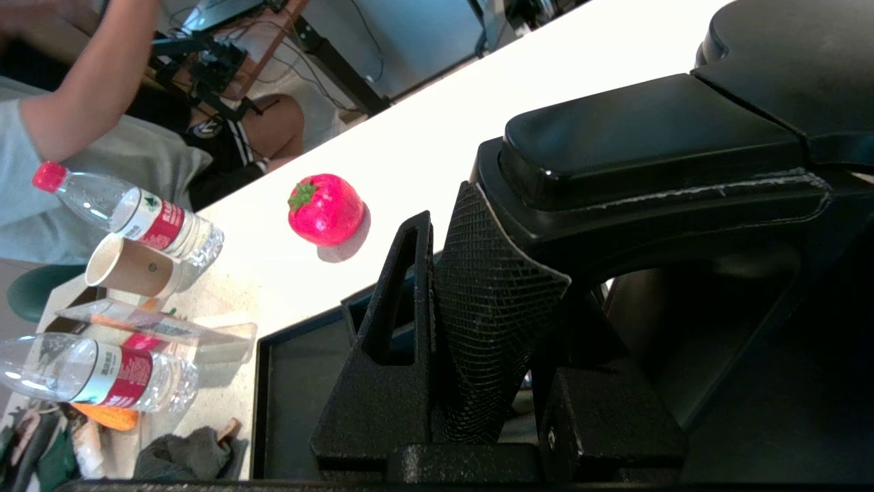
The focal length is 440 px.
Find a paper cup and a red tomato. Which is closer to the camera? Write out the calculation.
Paper cup: pixel (128, 267), depth ≈ 58.6 cm
Red tomato: pixel (326, 214), depth ≈ 44.4 cm
Comparison: 44.4 < 58.6
Closer to the camera: red tomato
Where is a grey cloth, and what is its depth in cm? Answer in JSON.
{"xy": [141, 154], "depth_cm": 88.0}
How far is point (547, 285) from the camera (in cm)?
8.0
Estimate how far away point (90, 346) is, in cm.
44.4
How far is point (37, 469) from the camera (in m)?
0.608
